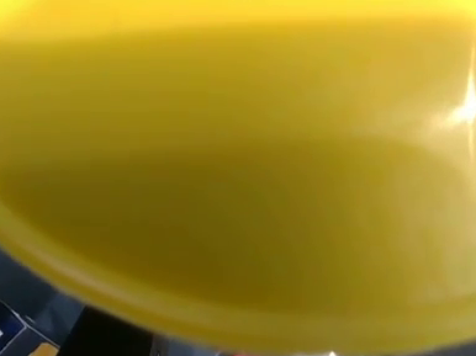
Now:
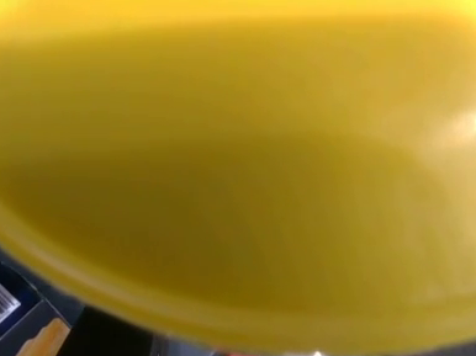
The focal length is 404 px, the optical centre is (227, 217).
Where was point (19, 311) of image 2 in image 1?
[1, 340]
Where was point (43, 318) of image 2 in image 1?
[28, 345]
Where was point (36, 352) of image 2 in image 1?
out of view
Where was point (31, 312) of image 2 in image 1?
[14, 340]
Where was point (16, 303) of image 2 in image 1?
out of view
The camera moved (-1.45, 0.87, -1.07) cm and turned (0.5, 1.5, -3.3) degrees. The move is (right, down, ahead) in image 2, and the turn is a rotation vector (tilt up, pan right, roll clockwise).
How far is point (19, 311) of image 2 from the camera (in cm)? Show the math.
In image 1: (1, 340)
Lens distortion: small
With the camera's turn undone = (1, 340) rotated by (-0.5, -1.5, 3.3) degrees = (-21, 332)
Disparity in x = -21 - 19 = -40 px
Pixels from centre = -21 - 227 = -248 px
Depth = (focal length * move right - pixels from centre * move ahead) / disparity = (404 * (-1.45) - (-248) * (-1.07)) / (-40) = (-585.8 - 265.36) / (-40) = -851.16 / (-40) = 21.3 cm
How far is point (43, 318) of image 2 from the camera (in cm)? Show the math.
In image 1: (28, 345)
Lens distortion: small
With the camera's turn undone = (28, 345) rotated by (-0.5, -1.5, 3.3) degrees = (7, 338)
Disparity in x = 7 - 43 = -36 px
Pixels from centre = 7 - 227 = -220 px
Depth = (focal length * move right - pixels from centre * move ahead) / disparity = (404 * (-1.45) - (-220) * (-1.07)) / (-36) = (-585.8 - 235.4) / (-36) = -821.2 / (-36) = 22.8 cm
